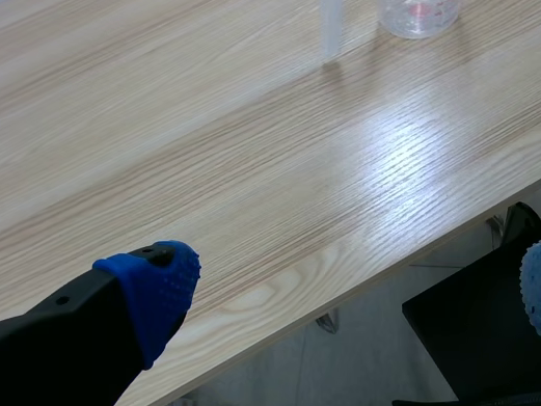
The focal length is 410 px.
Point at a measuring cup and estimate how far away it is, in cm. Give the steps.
Position in the image: (415, 11)
Edge pixels: (379, 11), (458, 11)
Size in the image = 458 - 379 = 79 px
Actual size ≈ 6.7 cm
Depth = focal length · actual size / size in the image = 410 · 6.7 / 79 = 34.8 cm
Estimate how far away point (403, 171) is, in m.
0.302
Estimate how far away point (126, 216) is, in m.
0.327
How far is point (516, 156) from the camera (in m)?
0.291
